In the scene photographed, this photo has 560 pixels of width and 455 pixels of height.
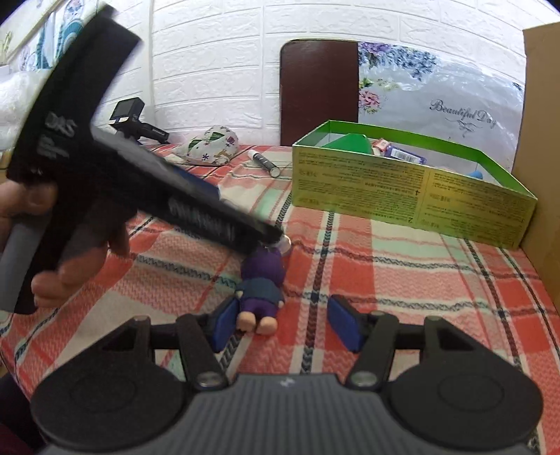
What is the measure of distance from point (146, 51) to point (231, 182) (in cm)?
53.8

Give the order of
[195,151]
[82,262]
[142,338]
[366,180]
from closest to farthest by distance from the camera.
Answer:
[142,338], [82,262], [366,180], [195,151]

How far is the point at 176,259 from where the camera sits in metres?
0.193

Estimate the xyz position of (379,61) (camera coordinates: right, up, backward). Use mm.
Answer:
(181, 353, -397)

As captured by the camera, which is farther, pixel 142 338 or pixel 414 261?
pixel 414 261

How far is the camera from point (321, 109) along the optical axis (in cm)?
48.4

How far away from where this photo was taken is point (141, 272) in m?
0.179

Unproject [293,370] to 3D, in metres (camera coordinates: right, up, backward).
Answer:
(0.003, -0.066, -0.122)

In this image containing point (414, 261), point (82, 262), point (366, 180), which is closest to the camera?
point (82, 262)

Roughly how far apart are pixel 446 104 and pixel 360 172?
1.231 feet

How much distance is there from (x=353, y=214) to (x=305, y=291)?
0.121 m

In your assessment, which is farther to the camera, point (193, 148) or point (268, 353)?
point (193, 148)

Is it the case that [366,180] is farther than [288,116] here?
No

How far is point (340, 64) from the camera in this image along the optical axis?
42.4 cm

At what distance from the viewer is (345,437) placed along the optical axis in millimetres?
38

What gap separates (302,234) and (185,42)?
59.7cm

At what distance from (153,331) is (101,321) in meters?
0.102

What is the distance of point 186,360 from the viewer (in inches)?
2.47

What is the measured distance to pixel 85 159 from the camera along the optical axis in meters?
0.079

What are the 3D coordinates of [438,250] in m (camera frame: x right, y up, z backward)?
(0.137, -0.008, -0.208)

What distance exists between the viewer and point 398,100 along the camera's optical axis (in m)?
0.431

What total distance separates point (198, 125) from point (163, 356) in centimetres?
59.7

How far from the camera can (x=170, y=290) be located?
16.6 centimetres
